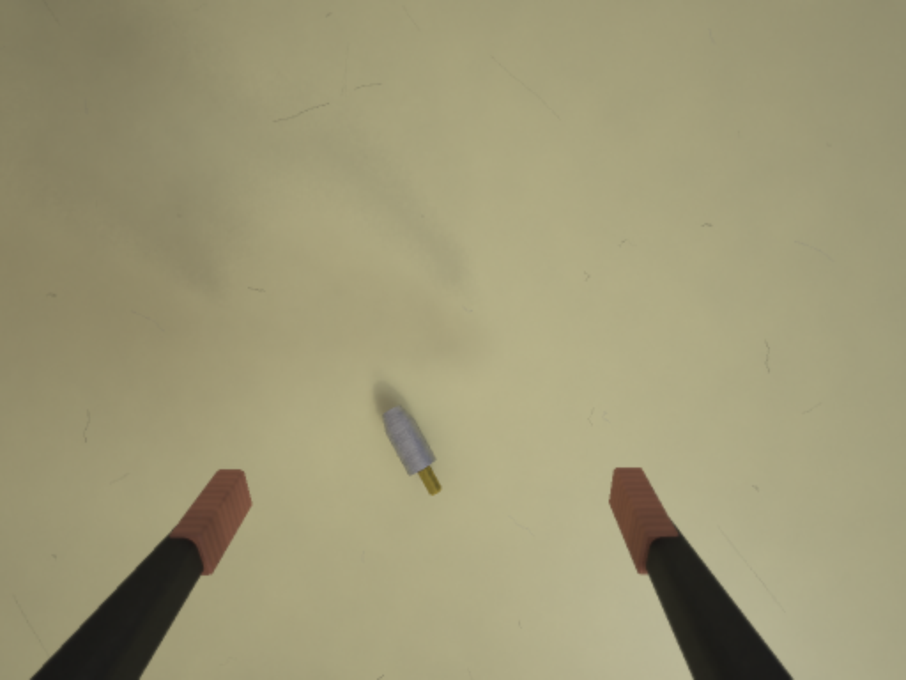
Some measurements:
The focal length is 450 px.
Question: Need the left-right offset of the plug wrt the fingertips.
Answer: left by 1.0 cm

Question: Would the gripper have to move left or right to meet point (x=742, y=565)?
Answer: right

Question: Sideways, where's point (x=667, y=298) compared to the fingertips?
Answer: right by 9.4 cm

